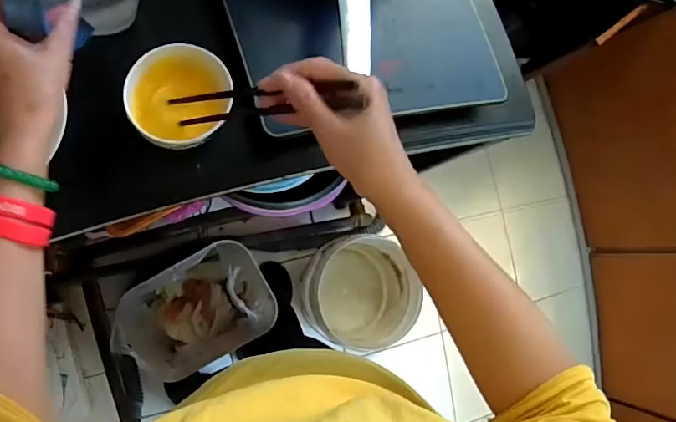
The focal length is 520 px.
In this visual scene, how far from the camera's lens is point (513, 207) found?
5.301ft

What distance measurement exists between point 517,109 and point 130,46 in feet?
1.57

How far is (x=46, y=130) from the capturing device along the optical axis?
31.5 cm

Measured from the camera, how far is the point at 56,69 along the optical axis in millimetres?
322

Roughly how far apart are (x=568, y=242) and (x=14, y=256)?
66.16 inches

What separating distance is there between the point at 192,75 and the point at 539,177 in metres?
1.41

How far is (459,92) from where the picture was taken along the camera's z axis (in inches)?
22.37

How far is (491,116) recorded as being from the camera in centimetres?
63.3

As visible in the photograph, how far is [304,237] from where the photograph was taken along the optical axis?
134.4cm

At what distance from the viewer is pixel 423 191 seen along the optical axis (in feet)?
1.19

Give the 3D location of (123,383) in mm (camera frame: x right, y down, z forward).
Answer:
(-527, 422, 1145)

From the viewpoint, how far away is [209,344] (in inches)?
43.27

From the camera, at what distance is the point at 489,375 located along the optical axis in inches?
14.94

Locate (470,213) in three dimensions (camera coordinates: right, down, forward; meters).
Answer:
(0.416, -0.005, 1.587)

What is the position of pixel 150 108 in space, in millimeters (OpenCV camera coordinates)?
(-177, -107, 477)
